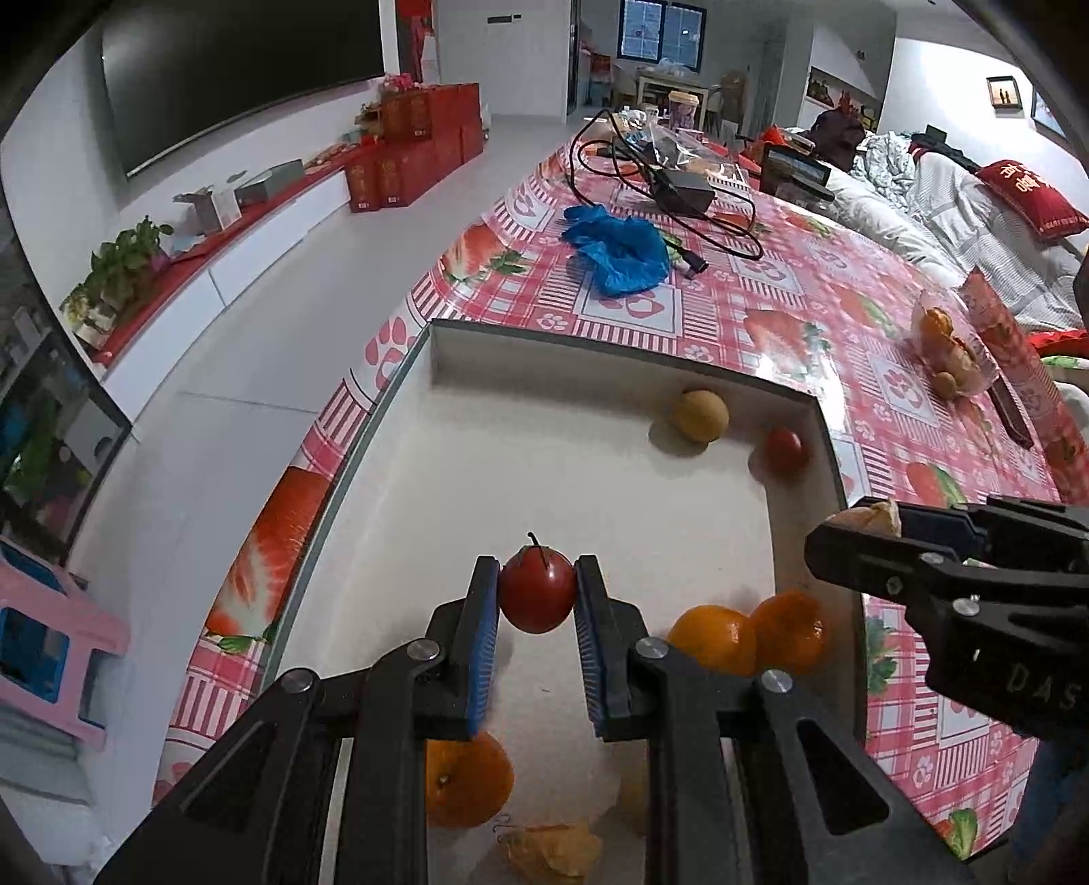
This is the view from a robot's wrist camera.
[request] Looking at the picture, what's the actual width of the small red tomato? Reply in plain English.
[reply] To grasp the small red tomato, the gripper must open about 0.023 m.
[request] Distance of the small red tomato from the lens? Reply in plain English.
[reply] In camera coordinates, the small red tomato has a depth of 0.107 m.
